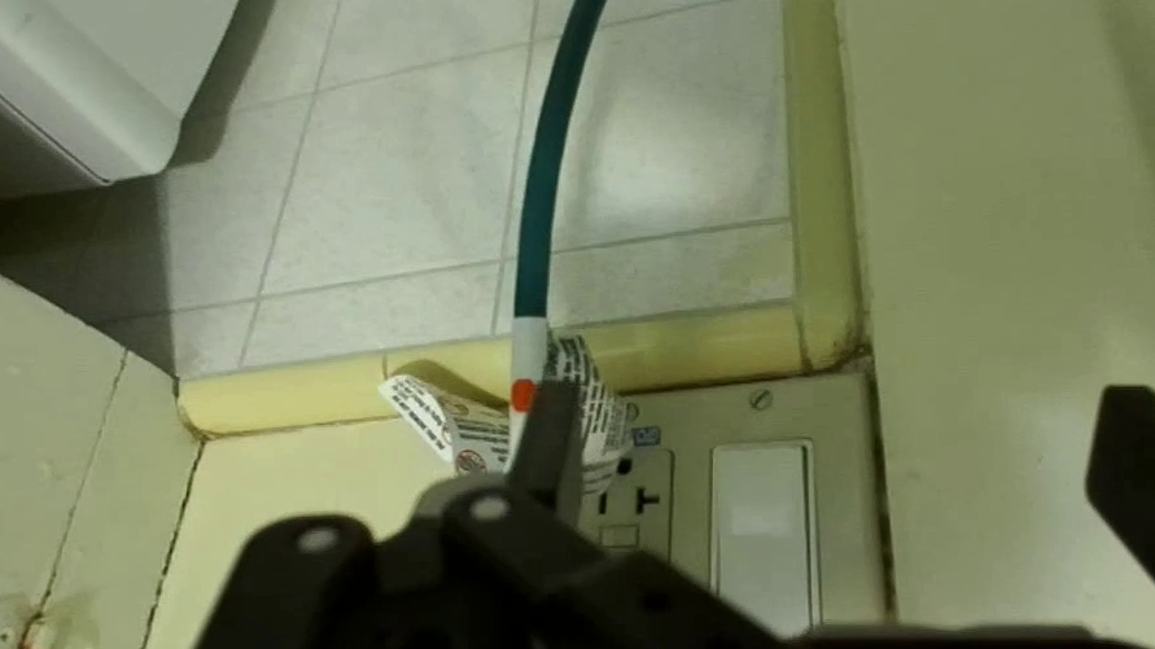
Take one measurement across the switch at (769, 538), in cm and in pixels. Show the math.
Actual size ≈ 3.1 cm
Edge pixels: (712, 540), (815, 537)
Size in pixels = sqrt((815 - 712)^2 + (540 - 537)^2) = 103 px
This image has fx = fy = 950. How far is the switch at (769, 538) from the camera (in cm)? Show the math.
Depth = focal length * actual size / size in pixels = 950 * 3.1 / 103 = 28.6 cm
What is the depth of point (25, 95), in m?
0.34
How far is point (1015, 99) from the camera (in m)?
0.32
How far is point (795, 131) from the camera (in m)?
0.34
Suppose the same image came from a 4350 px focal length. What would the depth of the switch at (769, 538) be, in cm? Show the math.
Depth = focal length * actual size / size in pixels = 4350 * 3.1 / 103 = 130.9 cm
